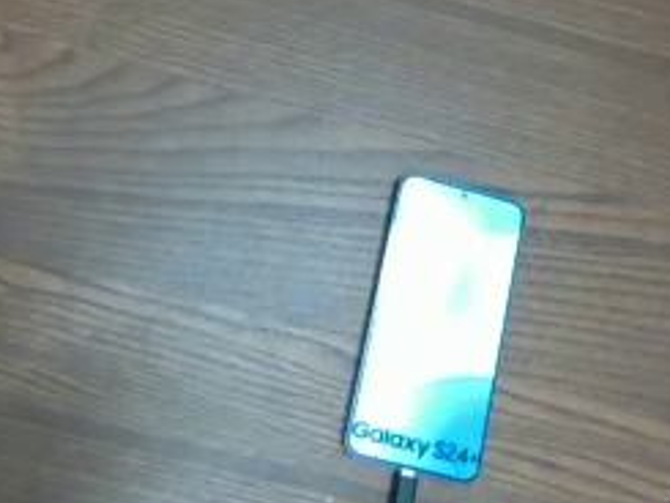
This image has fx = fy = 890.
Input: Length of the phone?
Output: 0.155 meters.
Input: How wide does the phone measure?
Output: 0.075 meters.
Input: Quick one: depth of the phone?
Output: 0.491 meters.
